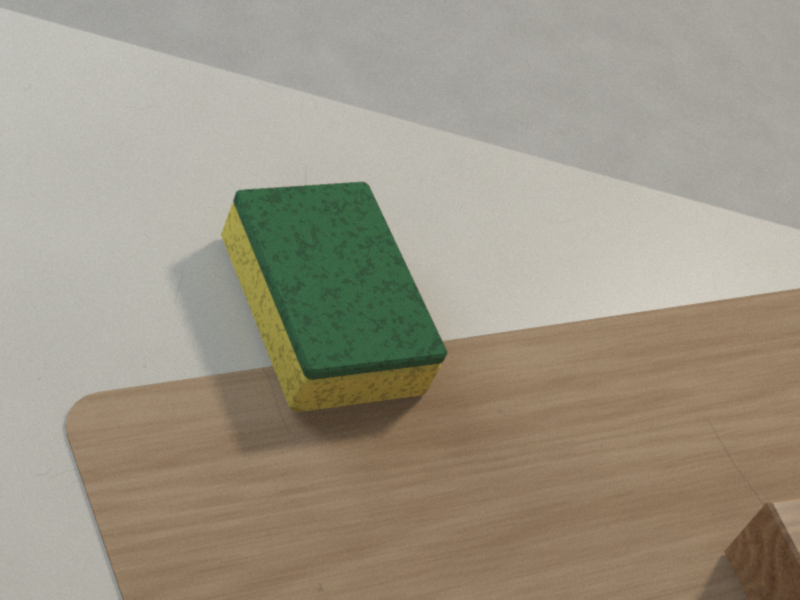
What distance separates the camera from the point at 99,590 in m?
0.53

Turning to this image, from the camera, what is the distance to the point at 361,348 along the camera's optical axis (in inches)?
23.21

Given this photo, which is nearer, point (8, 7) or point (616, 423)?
point (616, 423)

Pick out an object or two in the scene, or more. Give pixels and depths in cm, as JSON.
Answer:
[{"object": "sponge", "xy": [331, 295], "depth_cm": 60.1}]

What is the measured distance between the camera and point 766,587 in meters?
0.59

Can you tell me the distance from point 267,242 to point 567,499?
5.76 inches

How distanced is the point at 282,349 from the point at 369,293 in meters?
0.04

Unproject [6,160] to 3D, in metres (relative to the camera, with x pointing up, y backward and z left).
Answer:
(0.054, -0.632, 0.151)

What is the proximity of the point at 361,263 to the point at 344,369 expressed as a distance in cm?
5.2

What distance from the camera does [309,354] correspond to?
22.84 inches

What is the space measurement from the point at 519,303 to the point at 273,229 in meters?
0.11

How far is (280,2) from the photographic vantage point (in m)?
1.85

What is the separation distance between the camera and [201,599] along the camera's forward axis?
1.754 feet

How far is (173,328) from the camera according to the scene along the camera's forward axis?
0.60 meters

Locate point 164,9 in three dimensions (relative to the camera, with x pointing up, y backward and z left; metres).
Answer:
(0.314, -1.782, 0.255)

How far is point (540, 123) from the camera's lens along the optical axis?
1.86 m

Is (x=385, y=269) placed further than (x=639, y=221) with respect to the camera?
No

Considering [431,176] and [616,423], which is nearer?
[616,423]
